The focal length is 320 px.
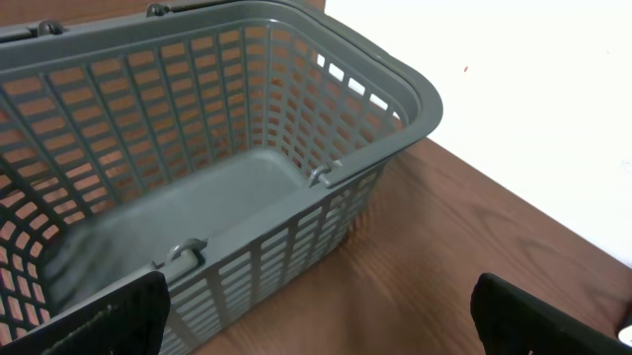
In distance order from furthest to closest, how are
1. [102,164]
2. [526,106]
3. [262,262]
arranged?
[526,106]
[102,164]
[262,262]

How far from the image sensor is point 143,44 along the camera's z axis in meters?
0.344

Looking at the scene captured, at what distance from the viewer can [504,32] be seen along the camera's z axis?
1.673 feet

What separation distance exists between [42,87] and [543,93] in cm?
66.2

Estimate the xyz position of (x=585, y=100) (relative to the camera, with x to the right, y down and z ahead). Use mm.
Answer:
(402, -118, 478)

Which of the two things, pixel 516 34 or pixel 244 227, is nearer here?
pixel 244 227

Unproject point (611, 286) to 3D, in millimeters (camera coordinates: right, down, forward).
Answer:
(471, 174, 510)

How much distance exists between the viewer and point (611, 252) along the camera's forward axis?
0.552 metres

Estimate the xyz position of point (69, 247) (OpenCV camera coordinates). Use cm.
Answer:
(-32.1, 8.9, 40.9)

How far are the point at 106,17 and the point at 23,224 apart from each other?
0.701 m

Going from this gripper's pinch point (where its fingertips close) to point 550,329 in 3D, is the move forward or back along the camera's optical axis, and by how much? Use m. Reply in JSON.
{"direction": "back", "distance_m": 0.029}

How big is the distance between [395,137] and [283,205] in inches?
4.04

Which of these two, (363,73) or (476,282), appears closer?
(363,73)

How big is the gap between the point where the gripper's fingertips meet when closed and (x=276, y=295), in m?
0.362

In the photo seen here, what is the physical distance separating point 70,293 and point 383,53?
454 mm

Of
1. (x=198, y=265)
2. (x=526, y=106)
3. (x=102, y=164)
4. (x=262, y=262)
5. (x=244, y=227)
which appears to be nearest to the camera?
(x=198, y=265)

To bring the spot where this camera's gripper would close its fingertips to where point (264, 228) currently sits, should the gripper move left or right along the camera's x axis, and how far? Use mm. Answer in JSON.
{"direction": "left", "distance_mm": 32}

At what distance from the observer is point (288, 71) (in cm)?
43.6

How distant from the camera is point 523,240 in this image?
21.55 inches

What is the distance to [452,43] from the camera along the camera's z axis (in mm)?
572

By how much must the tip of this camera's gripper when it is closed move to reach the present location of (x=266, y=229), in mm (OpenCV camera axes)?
(-31, -3, 100)

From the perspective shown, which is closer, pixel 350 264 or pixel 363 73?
pixel 363 73

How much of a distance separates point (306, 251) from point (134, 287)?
0.284 m

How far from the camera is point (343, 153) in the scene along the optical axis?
426 mm

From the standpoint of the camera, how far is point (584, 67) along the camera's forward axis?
18.17 inches

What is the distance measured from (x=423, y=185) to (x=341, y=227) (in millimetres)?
277

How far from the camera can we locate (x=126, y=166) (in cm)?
41.7
